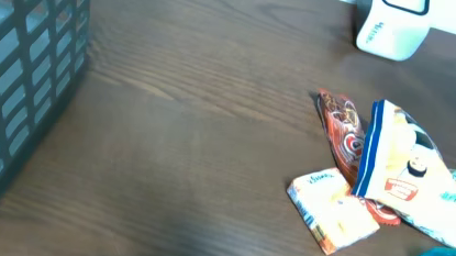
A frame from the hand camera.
Operator: Planning a pinch grasp on the wipes packet at pixel (341, 223): how wide is it?
Robot: 0.049 m.
Operator: What is the distance between the camera and the wipes packet at pixel (341, 223)?
Robot: 0.324 m.
Operator: Sanity check: how long is the wipes packet at pixel (341, 223) really?
Robot: 0.073 m.
